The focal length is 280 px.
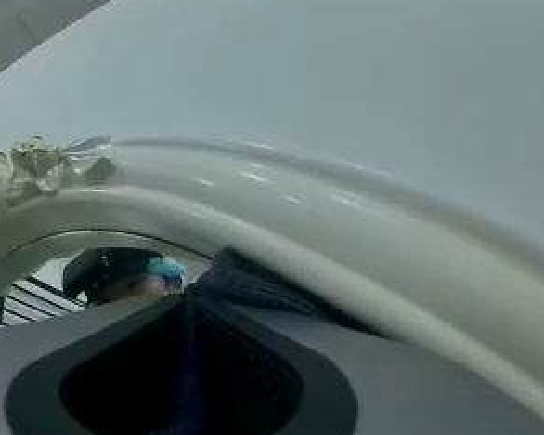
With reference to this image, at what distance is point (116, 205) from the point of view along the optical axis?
127 mm

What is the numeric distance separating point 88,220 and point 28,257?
89mm

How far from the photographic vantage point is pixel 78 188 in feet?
0.429

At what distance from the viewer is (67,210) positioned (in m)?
0.141

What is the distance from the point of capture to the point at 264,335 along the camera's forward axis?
89mm

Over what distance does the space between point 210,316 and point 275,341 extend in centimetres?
2.6

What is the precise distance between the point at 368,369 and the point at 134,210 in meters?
0.112

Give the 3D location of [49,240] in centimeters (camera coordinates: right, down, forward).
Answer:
(-15.7, 2.4, 16.4)

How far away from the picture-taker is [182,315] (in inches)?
4.00

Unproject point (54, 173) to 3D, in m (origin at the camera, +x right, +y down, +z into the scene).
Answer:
(-0.130, -0.022, 0.136)

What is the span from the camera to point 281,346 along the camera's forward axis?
83 mm

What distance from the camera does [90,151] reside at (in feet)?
0.446

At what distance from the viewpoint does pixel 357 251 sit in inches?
3.75

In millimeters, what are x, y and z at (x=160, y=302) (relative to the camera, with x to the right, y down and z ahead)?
(-38, 32, 96)

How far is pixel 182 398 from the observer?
10.1cm
